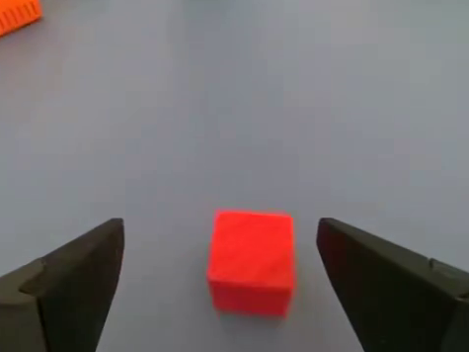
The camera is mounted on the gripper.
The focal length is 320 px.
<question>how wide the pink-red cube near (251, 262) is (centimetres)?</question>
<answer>about 3.0 cm</answer>
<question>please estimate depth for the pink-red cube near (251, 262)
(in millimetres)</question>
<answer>about 112 mm</answer>
